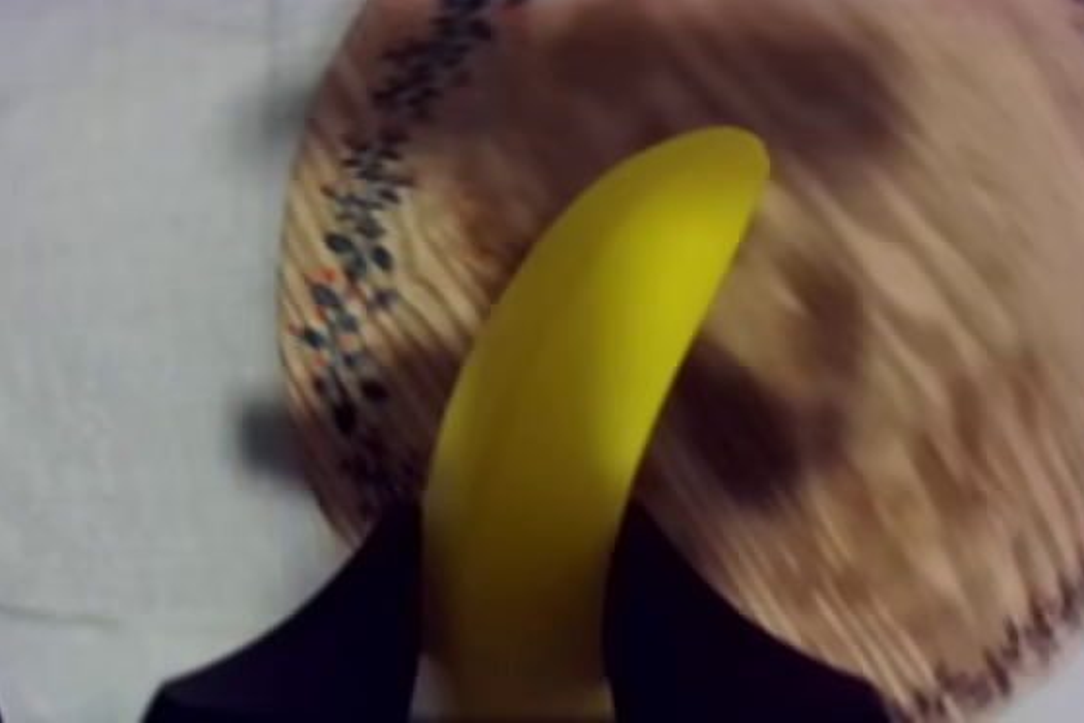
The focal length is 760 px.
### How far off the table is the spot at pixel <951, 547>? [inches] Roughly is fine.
It's 0 inches up.

